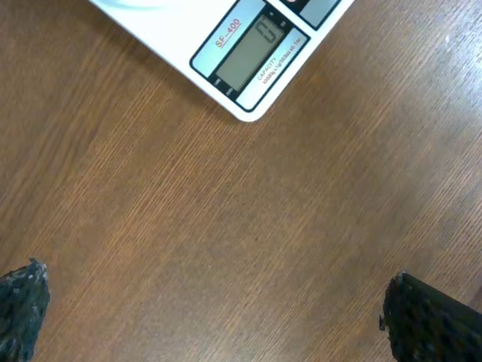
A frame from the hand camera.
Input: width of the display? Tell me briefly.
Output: About 2.0 centimetres across.
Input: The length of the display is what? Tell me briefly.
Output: Roughly 5.2 centimetres.
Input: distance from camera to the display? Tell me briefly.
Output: Close to 24.8 centimetres.
